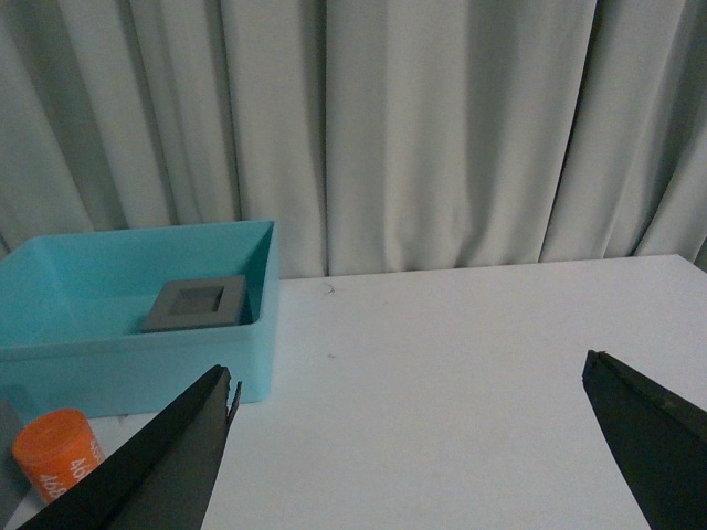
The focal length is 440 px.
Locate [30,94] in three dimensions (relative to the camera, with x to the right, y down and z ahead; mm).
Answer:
(-365, -199, 491)

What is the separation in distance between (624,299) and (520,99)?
0.953 feet

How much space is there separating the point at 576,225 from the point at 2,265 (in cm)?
72.4

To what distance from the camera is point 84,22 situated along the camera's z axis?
0.446 metres

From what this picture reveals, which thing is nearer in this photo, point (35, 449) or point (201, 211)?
point (35, 449)

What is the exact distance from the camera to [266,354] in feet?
1.371

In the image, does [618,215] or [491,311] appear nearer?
[491,311]

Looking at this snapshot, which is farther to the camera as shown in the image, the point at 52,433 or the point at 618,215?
the point at 618,215

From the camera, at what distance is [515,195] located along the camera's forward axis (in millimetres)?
587

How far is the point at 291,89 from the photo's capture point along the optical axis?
50.6 cm

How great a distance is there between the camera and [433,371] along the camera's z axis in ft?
1.545

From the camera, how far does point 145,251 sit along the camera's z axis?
1.879 ft

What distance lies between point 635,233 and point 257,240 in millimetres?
550

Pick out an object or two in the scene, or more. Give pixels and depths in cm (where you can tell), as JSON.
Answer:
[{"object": "blue box", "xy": [134, 332]}, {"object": "cube", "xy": [197, 304], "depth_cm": 45.4}, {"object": "orange cylinder", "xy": [55, 451], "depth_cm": 30.1}]

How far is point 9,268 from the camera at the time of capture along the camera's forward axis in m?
0.502

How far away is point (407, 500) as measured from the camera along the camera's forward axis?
0.348m

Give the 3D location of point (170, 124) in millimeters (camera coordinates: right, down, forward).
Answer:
(-214, -171, 512)

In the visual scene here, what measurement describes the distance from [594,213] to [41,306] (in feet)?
2.430
